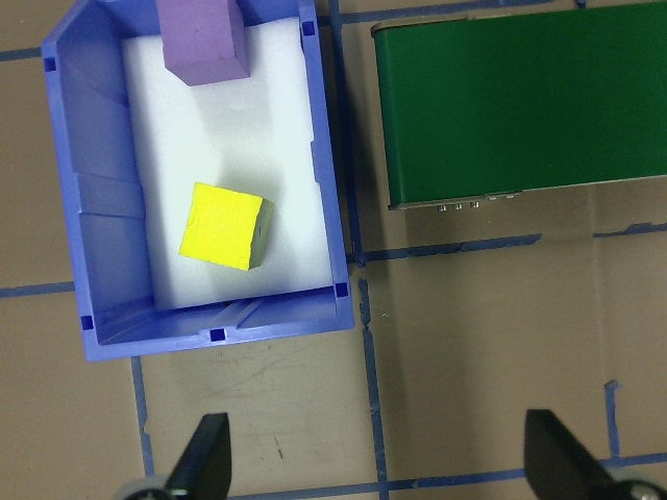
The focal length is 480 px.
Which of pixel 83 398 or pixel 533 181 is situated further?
pixel 83 398

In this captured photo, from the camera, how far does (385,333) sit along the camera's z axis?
49.2cm

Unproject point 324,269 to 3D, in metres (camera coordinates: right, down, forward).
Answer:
(-0.012, 0.018, 0.454)

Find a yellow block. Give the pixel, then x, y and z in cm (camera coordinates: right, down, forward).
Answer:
[224,225], at (-9.4, -2.1, 40.0)

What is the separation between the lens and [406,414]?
0.495m

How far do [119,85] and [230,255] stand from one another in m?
0.194

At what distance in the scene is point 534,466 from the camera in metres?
0.134

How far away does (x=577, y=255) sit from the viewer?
0.483 meters

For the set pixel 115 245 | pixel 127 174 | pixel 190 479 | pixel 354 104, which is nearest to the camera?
pixel 190 479

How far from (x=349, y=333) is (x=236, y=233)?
167mm

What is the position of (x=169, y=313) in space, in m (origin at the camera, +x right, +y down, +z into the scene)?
(-0.159, 0.059, 0.457)

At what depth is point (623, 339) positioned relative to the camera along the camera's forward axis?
486 millimetres

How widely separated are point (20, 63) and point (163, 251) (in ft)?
0.823

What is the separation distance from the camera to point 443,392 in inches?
19.41

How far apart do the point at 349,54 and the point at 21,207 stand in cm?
36.9

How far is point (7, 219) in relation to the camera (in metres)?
0.495

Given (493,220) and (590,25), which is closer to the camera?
(590,25)

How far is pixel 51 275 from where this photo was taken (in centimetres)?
49.7

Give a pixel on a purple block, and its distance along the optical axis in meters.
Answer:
[200,43], 0.397 meters
